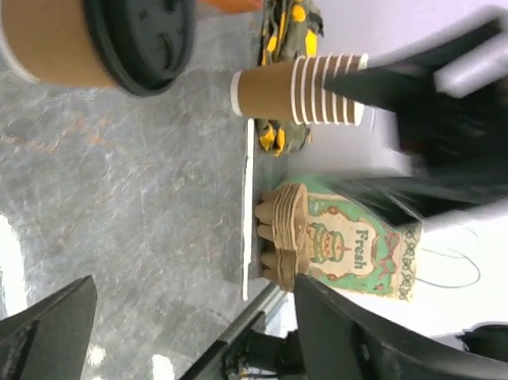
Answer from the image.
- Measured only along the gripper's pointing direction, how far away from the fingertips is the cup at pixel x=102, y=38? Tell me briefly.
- It's 114mm.
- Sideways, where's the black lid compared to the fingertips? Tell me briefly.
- 26mm left, approximately.
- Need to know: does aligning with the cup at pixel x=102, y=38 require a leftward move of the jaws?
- Yes
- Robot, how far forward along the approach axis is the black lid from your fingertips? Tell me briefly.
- That'd be 126mm.
